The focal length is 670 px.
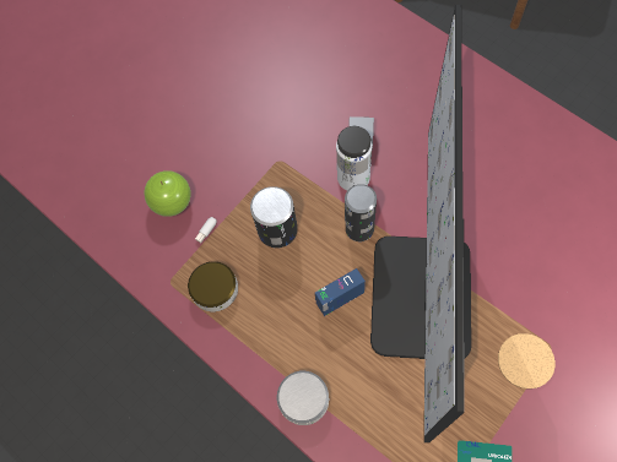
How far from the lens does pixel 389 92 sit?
1.349 meters

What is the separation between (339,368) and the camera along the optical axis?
3.739ft

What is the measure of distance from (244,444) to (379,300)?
732 millimetres

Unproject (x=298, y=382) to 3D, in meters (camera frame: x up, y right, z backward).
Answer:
(-0.249, -0.016, -1.099)

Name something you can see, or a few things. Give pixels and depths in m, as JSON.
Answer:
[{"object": "can", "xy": [303, 397], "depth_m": 1.089}, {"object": "jar", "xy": [353, 157], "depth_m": 1.146}, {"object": "card", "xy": [485, 460], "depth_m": 1.069}]

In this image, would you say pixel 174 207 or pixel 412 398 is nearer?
pixel 412 398

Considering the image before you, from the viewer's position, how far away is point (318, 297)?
112.2cm

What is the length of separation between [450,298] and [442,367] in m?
0.097

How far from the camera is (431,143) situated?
1099 mm

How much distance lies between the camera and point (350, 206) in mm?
1110

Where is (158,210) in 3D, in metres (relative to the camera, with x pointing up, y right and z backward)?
(0.038, -0.270, -1.218)

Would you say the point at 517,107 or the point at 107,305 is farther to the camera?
the point at 107,305

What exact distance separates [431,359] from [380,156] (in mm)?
488

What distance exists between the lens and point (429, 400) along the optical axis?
0.917 m

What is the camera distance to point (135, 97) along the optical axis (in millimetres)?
1378

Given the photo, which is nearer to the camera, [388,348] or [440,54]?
[388,348]

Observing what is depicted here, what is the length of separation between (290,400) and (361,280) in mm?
230

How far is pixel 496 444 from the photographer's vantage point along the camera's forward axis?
107.8cm
